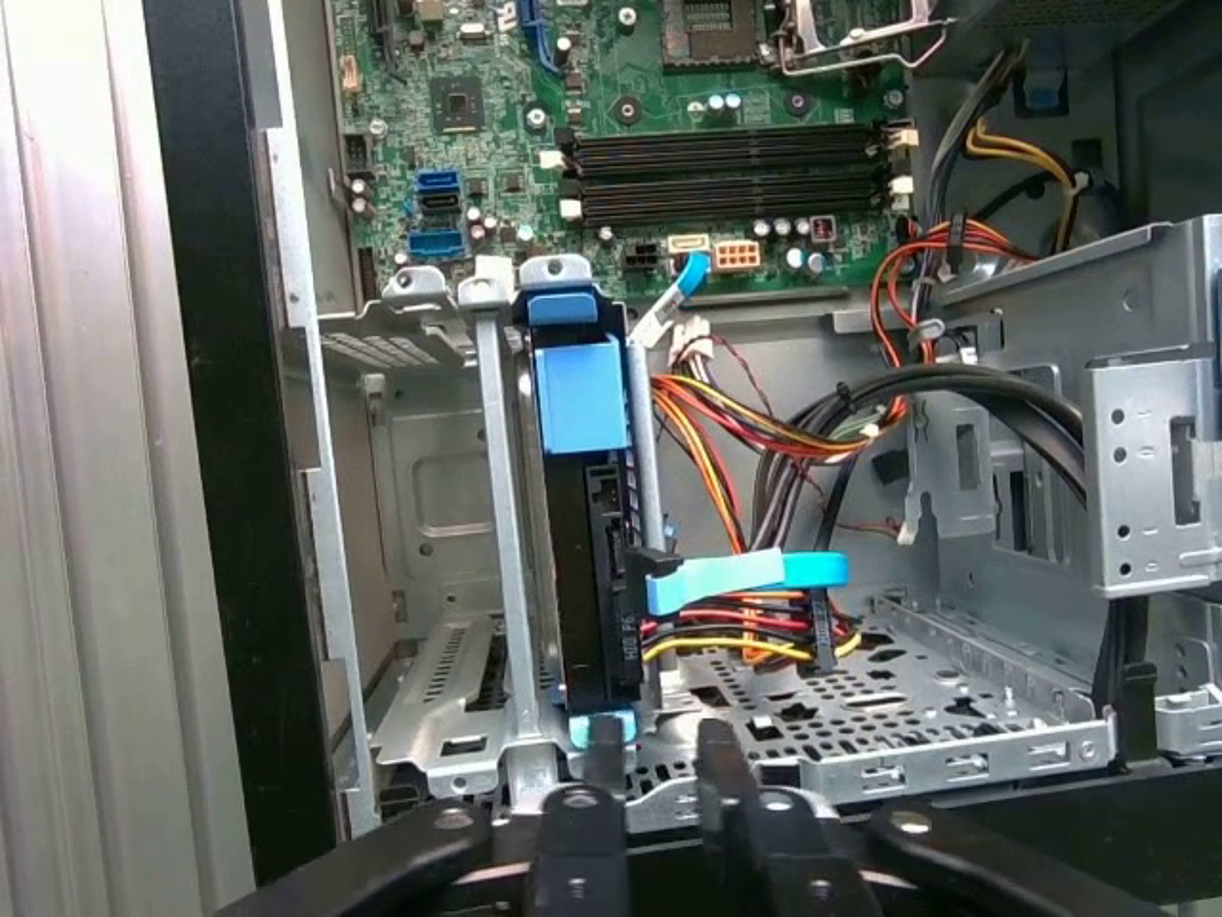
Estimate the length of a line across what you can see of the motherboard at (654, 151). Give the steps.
True size ≈ 23.6 cm
Endpoints: (344, 151), (892, 151)
Size in the image = 892 − 344 = 548 px
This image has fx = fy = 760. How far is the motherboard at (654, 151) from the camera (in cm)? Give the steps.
Distance = focal length × true size ÷ size in the image = 760 × 23.6 ÷ 548 = 32.7 cm
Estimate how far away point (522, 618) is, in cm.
19.4
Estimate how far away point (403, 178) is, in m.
0.322
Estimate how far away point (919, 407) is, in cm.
30.2
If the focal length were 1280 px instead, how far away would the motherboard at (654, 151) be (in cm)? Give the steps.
Distance = focal length × true size ÷ size in the image = 1280 × 23.6 ÷ 548 = 55.1 cm
